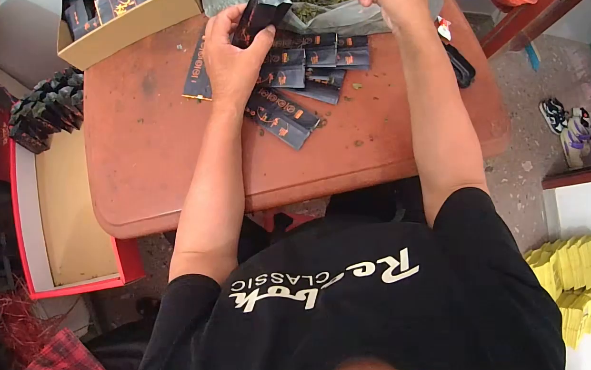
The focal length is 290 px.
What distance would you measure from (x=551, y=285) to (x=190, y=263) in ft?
5.28

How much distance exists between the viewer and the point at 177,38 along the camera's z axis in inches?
16.93

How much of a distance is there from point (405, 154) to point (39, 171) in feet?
2.99

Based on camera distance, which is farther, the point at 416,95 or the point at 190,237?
the point at 190,237

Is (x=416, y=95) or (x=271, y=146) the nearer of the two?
(x=416, y=95)

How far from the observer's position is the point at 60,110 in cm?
52.0

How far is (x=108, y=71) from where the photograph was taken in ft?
1.43

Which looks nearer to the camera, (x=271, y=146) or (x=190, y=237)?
(x=190, y=237)

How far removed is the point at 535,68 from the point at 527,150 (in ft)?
2.31

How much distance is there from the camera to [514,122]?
1302mm

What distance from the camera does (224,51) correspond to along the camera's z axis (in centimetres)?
31.7

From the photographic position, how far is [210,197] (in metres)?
0.35

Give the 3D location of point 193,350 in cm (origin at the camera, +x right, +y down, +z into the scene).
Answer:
(-8.3, 13.7, 20.4)

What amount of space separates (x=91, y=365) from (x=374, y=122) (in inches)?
30.67

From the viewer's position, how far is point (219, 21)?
1.030 feet

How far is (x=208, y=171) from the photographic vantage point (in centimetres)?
35.4

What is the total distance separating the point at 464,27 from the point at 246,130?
0.48 meters

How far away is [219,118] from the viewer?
0.34 metres

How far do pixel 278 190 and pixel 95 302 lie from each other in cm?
118.2

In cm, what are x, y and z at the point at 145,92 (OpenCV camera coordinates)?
(-24.7, -15.4, 42.3)

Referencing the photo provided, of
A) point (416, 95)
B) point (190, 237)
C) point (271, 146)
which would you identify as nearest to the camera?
point (416, 95)

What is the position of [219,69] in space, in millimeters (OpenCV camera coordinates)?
(-91, -141, 328)

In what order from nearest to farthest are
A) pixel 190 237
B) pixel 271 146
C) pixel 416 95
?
1. pixel 416 95
2. pixel 190 237
3. pixel 271 146
